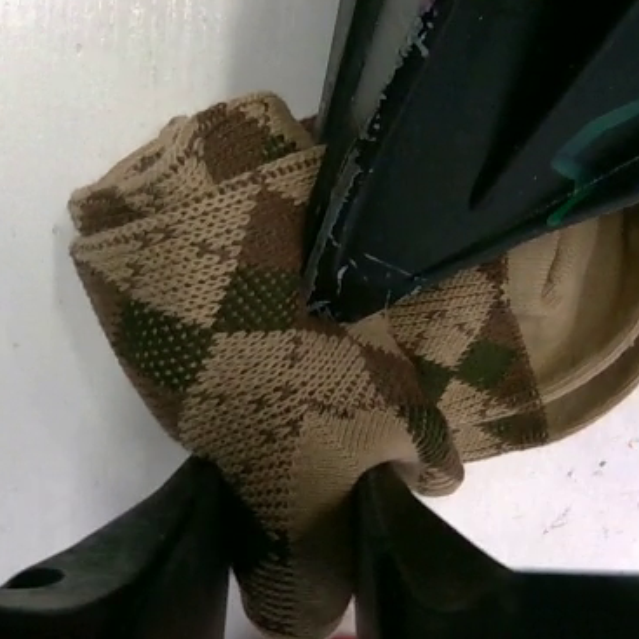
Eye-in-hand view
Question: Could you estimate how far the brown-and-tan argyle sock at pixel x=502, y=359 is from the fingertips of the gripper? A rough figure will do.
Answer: It measures 5 cm.

